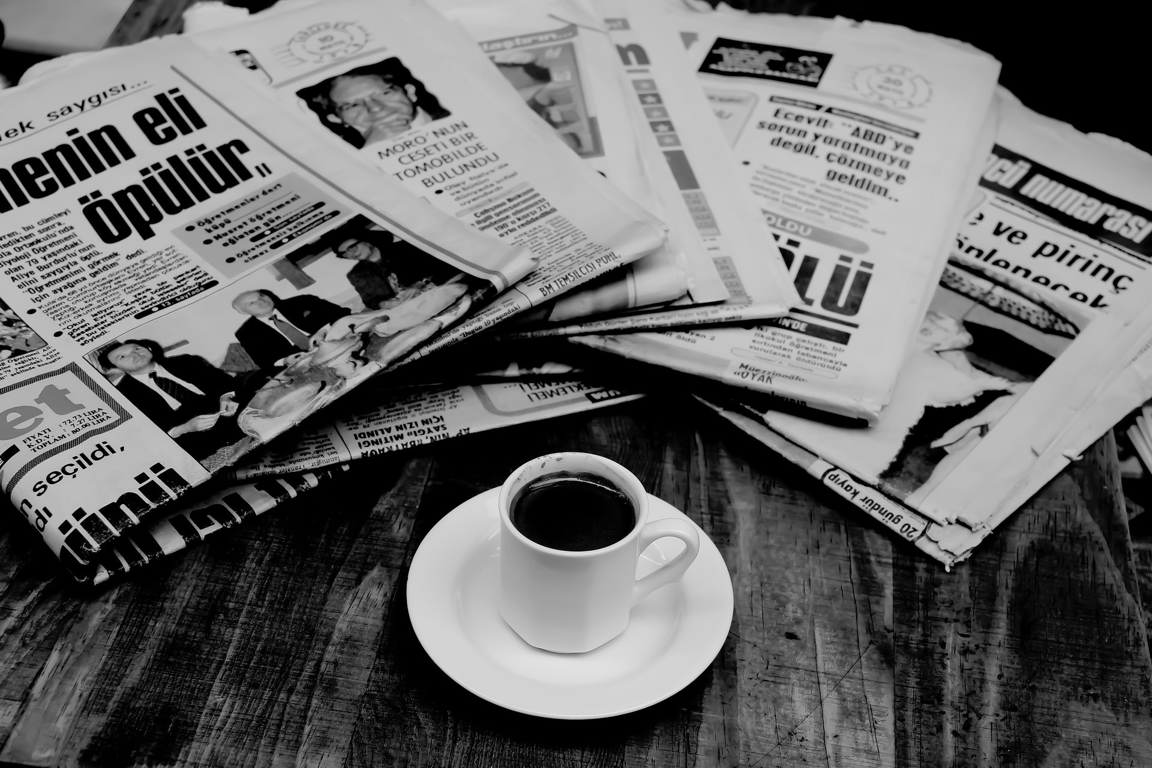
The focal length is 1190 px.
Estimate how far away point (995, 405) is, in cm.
54.5
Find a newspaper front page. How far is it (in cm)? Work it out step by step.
Position in the image: (833, 192)
Opposite edges: (806, 403), (857, 23)
Size in pixels = √((857 - 806)² + (403 - 23)²) = 383 px
Actual size ≈ 20.7 cm
Depth = focal length · actual size / size in pixels = 1190 · 20.7 / 383 = 64.3 cm
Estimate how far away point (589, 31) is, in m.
0.71
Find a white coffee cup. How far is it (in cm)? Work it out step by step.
Position in the image: (582, 577)
Opposite edges: (515, 630), (647, 494)
Size in pixels = √((647 - 515)² + (630 - 494)²) = 190 px
Actual size ≈ 6.7 cm
Depth = focal length · actual size / size in pixels = 1190 · 6.7 / 190 = 42.0 cm
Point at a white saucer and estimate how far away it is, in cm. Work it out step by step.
Position in the image: (562, 677)
Opposite edges: (408, 603), (721, 645)
Size in pixels = √((721 - 408)² + (645 - 603)²) = 316 px
Actual size ≈ 11.5 cm
Depth = focal length · actual size / size in pixels = 1190 · 11.5 / 316 = 43.3 cm
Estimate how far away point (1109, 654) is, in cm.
45.6
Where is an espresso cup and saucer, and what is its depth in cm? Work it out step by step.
Position in the image: (569, 593)
Opposite edges: (408, 582), (731, 602)
Size in pixels = √((731 - 408)² + (602 - 582)²) = 324 px
Actual size ≈ 11.6 cm
Depth = focal length · actual size / size in pixels = 1190 · 11.6 / 324 = 42.6 cm
